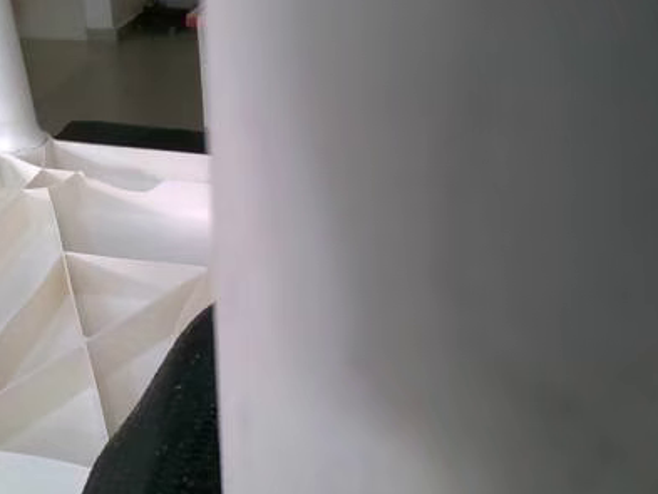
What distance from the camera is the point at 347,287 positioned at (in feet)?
0.181

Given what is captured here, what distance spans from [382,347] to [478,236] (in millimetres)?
12

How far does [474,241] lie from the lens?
0.052 meters

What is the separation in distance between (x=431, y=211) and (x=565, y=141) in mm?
11

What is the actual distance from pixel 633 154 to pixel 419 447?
0.029 meters

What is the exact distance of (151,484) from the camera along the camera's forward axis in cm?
6.7

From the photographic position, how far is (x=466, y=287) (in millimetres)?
54

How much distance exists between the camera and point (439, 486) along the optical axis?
0.197ft

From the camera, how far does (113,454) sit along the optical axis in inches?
2.75

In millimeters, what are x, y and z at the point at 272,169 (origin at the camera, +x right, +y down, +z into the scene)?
(-4, -6, 52)

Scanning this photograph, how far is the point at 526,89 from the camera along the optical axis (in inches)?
1.90

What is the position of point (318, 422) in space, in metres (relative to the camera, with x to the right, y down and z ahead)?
(-0.001, 0.015, 0.060)

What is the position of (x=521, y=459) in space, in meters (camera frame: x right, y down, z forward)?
(0.016, 0.018, 0.058)

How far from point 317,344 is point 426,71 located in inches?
0.94

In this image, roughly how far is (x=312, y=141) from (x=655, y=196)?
25 mm

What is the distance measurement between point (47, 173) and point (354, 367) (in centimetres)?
53.1

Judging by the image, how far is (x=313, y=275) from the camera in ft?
0.182

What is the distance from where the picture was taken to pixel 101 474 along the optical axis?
0.225 feet
